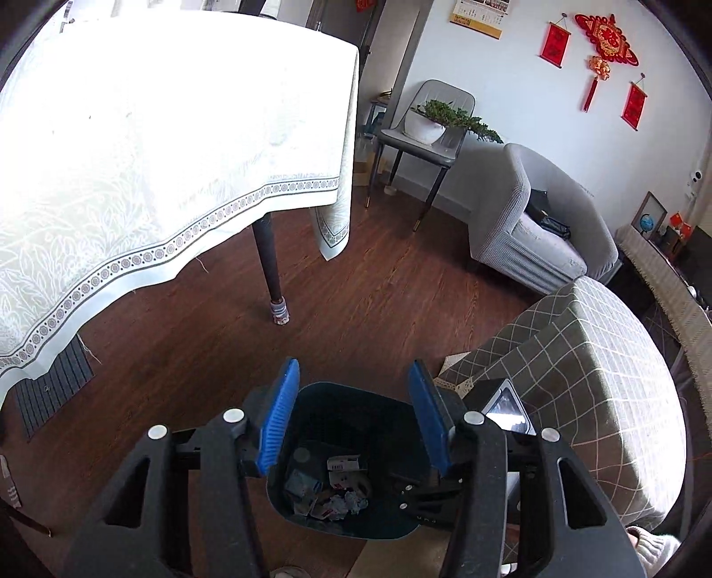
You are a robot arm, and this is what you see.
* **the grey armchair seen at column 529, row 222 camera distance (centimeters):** 100.3
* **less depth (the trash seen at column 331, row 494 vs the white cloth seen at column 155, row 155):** white cloth
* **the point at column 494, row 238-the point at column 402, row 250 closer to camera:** point at column 494, row 238
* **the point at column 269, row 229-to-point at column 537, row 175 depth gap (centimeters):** 63.7
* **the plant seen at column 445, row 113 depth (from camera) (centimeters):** 103.7
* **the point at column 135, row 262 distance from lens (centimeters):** 21.6
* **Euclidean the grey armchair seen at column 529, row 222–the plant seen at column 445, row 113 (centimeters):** 63.8
